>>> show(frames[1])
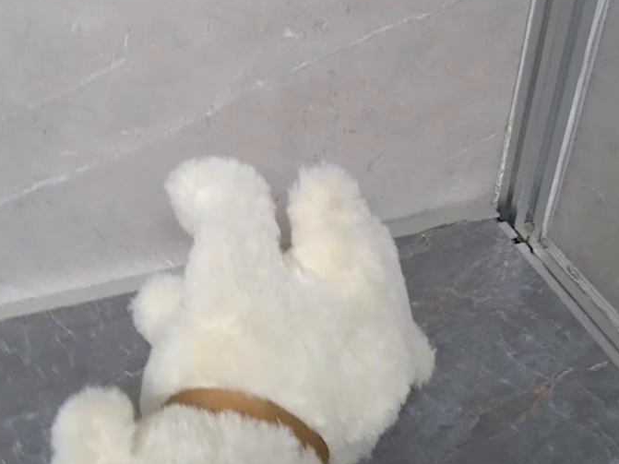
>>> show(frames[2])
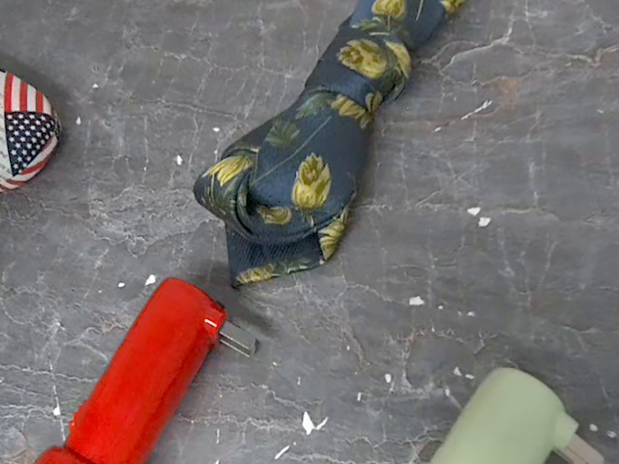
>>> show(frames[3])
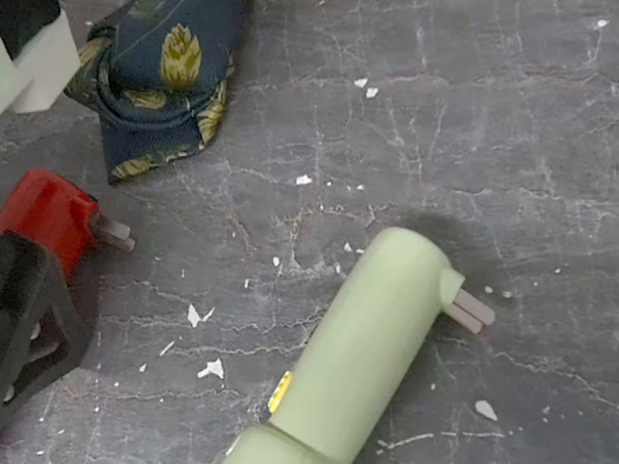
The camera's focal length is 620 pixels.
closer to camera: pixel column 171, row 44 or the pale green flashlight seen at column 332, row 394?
The pale green flashlight seen at column 332, row 394.
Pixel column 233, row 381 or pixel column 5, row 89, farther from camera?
Pixel column 233, row 381.
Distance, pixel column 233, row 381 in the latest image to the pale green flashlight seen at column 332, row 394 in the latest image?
~5.7 centimetres.
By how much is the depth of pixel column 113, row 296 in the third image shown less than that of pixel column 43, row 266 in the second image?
6.2 centimetres.
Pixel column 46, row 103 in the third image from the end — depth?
~40.7 centimetres.
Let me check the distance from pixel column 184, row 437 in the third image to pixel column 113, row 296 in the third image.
~6.9 centimetres.
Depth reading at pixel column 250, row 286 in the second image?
~31.2 centimetres.
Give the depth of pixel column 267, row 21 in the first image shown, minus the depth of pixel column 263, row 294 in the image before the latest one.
11.1 centimetres.
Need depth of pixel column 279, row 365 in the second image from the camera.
~29.1 centimetres.
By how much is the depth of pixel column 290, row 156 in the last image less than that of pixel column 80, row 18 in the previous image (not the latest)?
12.1 centimetres.
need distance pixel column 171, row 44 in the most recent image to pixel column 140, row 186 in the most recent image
~6.0 centimetres.
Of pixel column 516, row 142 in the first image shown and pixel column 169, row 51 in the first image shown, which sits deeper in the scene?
Pixel column 516, row 142 in the first image shown.
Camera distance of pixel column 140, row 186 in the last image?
~29.3 centimetres.
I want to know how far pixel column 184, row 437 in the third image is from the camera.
~24.2 centimetres.
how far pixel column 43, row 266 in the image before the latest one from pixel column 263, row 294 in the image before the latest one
~12.4 centimetres.
